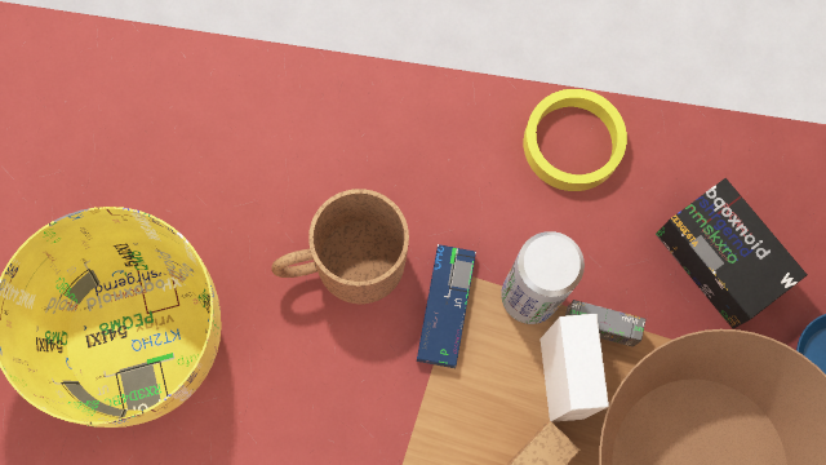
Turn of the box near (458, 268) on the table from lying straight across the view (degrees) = 80
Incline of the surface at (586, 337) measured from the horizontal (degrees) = 0
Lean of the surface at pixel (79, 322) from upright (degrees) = 89
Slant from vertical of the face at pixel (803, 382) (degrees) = 16
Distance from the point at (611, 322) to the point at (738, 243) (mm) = 132
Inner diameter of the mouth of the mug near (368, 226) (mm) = 76
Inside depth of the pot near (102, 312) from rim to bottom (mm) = 128
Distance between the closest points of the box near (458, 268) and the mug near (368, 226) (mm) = 26
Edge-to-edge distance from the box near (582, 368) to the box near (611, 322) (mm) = 5
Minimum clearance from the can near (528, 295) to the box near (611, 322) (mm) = 9
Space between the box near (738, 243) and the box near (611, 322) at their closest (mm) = 68
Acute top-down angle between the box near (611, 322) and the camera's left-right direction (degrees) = 15
